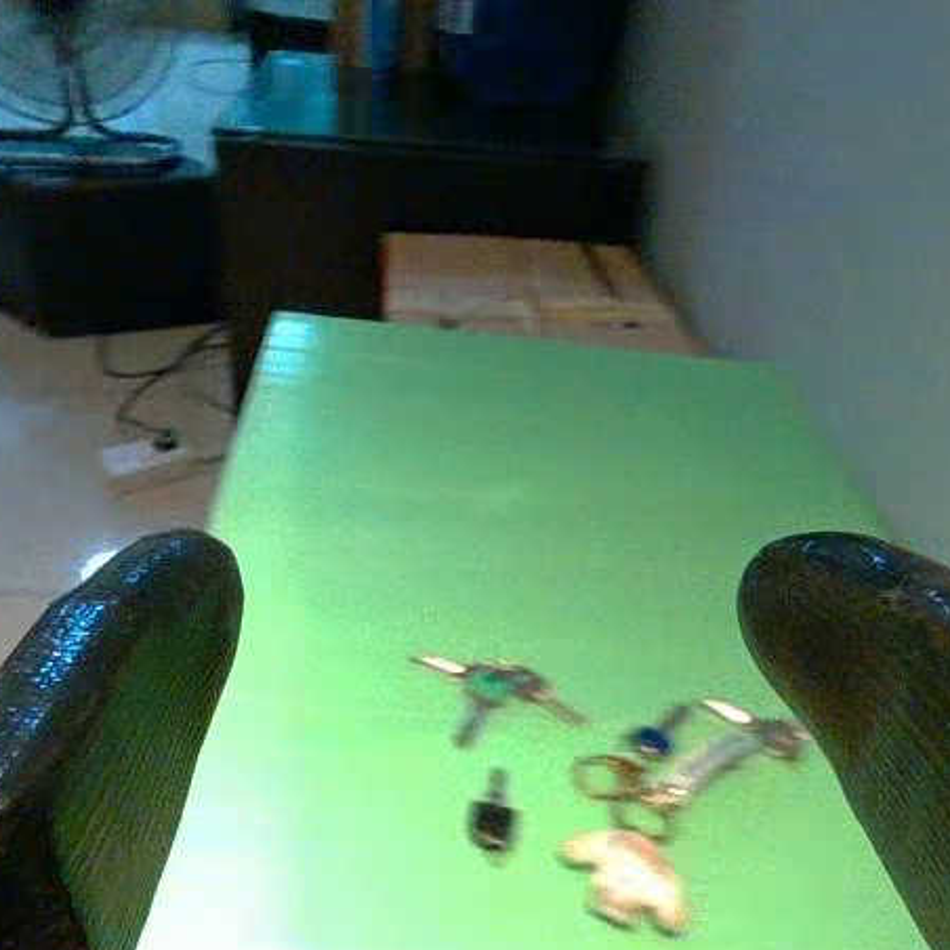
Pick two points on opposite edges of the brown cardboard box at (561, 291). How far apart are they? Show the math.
Physical size ≈ 29.8 cm
Edge pixels: (388, 274), (662, 301)
Size in the image = sqrt((662 - 388)^2 + (301 - 274)^2) = 275 px
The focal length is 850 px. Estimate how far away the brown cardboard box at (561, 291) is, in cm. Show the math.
Depth = focal length * physical size / size in the image = 850 * 29.8 / 275 = 92.1 cm
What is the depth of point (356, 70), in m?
1.211
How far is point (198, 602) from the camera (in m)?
0.087
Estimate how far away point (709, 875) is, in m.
0.365
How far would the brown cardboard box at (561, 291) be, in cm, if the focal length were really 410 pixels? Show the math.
Depth = focal length * physical size / size in the image = 410 * 29.8 / 275 = 44.4 cm
